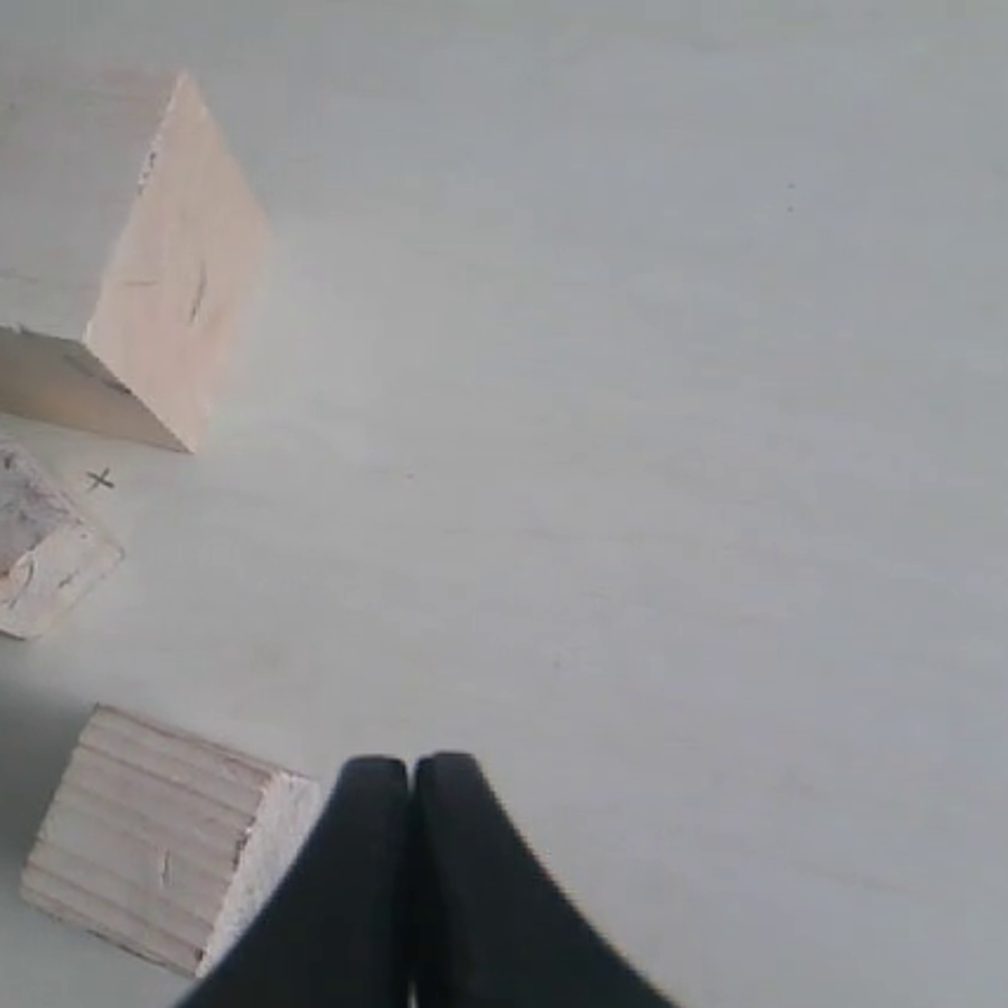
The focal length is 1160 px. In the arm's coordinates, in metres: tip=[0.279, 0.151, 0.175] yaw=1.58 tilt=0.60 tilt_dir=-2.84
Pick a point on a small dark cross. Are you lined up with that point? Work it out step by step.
Small dark cross: at (100, 481)
Where the gripper would land, going straight down: (528, 806)
Gap right in the picture ≈ -0.131 m
Gap up in the picture ≈ 0.095 m
Picture right, in the arm's axes = (cos(yaw), sin(yaw)) = (cos(1.58), sin(1.58)) = (-0.009, 1.000)
Picture up, in the arm's axes = (-sin(yaw), cos(yaw)) = (-1.000, -0.009)
Move = gap right × picture right + gap up × picture up = -0.131 × (-0.009, 1.000) + 0.095 × (-1.000, -0.009) = (-0.094, -0.132) m
Target = tip + move = (0.279, 0.151) + (-0.094, -0.132) = (0.185, 0.019) m
Length of the move = √((-0.094)² + (-0.132)²) = 0.162 m
Lined up (within 0.02 m)? 0.162 ≥ 0.02, so no
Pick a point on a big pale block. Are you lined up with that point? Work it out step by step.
Big pale block: at (24, 224)
Where the gripper would land, going straight down: (528, 806)
Gap right in the picture ≈ -0.119 m
Gap up in the picture ≈ 0.140 m
Picture right, in the arm's axes = (cos(yaw), sin(yaw)) = (cos(1.58), sin(1.58)) = (-0.009, 1.000)
Picture up, in the arm's axes = (-sin(yaw), cos(yaw)) = (-1.000, -0.009)
Move = gap right × picture right + gap up × picture up = -0.119 × (-0.009, 1.000) + 0.140 × (-1.000, -0.009) = (-0.139, -0.120) m
Target = tip + move = (0.279, 0.151) + (-0.139, -0.120) = (0.140, 0.031) m
Length of the move = √((-0.139)² + (-0.120)²) = 0.184 m
Lined up (within 0.02 m)? 0.184 ≥ 0.02, so no
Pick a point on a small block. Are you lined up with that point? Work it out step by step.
Small block: at (1, 540)
Where the gripper would land, going straight down: (528, 806)
Gap right in the picture ≈ -0.138 m
Gap up in the picture ≈ 0.068 m
Picture right, in the arm's axes = (cos(yaw), sin(yaw)) = (cos(1.58), sin(1.58)) = (-0.009, 1.000)
Picture up, in the arm's axes = (-sin(yaw), cos(yaw)) = (-1.000, -0.009)
Move = gap right × picture right + gap up × picture up = -0.138 × (-0.009, 1.000) + 0.068 × (-1.000, -0.009) = (-0.067, -0.139) m
Target = tip + move = (0.279, 0.151) + (-0.067, -0.139) = (0.212, 0.012) m
Length of the move = √((-0.067)² + (-0.139)²) = 0.154 m
Lined up (within 0.02 m)? 0.154 ≥ 0.02, so no
